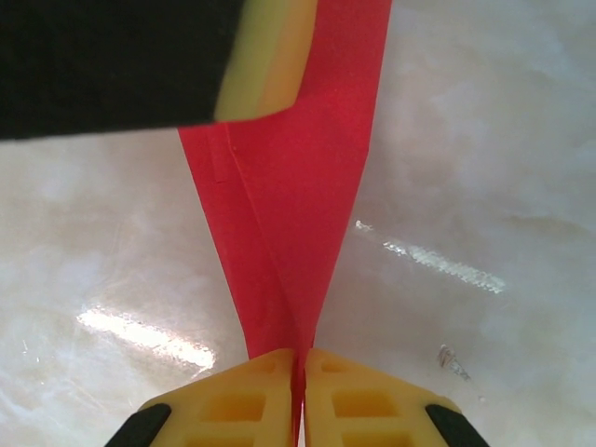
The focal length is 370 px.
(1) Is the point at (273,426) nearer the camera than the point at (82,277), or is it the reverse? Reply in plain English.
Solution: The point at (273,426) sits closer.
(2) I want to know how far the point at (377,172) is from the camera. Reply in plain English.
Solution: Approximately 101mm.
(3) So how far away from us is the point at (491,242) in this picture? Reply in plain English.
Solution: Approximately 102mm.
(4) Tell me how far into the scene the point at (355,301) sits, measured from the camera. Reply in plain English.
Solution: It's about 104mm away.
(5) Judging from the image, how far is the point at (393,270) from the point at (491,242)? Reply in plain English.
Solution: Best guess: 28mm.
